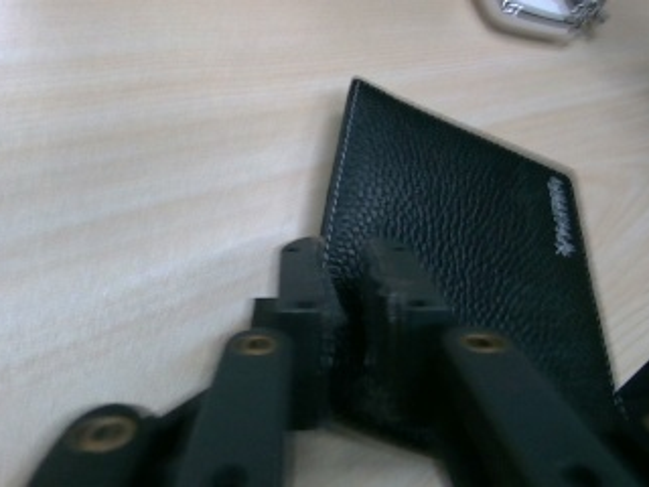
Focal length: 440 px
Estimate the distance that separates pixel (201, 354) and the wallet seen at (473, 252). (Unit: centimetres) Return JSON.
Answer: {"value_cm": 8}
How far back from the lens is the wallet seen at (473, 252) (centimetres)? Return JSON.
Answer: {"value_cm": 12}
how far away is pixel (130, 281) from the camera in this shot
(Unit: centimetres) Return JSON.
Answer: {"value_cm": 10}
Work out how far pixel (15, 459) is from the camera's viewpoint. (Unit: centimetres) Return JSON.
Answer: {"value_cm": 8}
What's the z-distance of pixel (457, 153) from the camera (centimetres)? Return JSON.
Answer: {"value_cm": 15}
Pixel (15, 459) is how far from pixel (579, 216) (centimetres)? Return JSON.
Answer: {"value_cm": 18}
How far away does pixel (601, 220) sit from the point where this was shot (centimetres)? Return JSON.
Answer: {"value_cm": 19}
